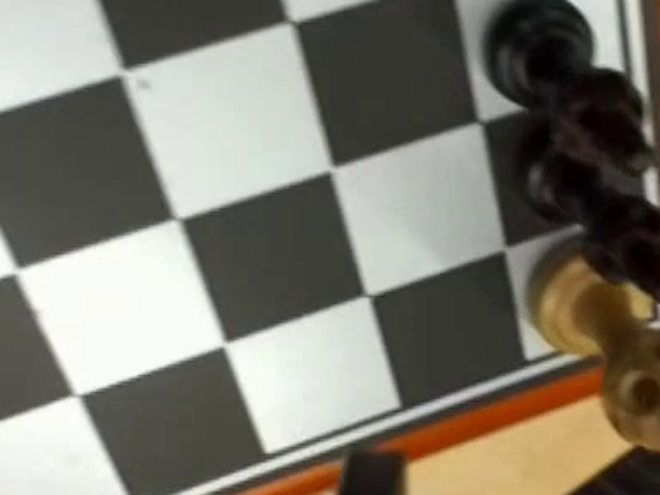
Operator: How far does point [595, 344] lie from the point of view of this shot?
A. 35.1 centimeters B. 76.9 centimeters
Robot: A
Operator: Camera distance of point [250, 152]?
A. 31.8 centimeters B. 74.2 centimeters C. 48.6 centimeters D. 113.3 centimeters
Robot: A
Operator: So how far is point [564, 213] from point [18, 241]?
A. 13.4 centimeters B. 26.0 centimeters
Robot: A
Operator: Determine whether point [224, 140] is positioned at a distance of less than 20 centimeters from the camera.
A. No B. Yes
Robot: A
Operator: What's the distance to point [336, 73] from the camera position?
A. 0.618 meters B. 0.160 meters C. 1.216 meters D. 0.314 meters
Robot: D
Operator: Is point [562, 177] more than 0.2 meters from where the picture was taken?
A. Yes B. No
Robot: A
